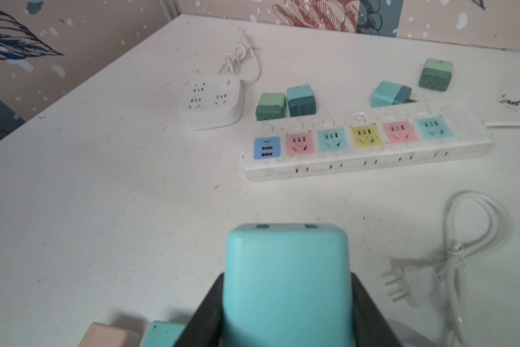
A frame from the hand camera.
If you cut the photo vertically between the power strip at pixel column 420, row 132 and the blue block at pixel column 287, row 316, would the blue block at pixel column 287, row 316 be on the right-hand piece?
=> No.
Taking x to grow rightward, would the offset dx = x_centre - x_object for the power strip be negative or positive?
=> Negative.
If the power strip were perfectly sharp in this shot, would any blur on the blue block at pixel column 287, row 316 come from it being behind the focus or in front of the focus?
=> In front of the focus.
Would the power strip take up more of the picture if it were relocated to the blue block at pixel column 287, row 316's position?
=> Yes.
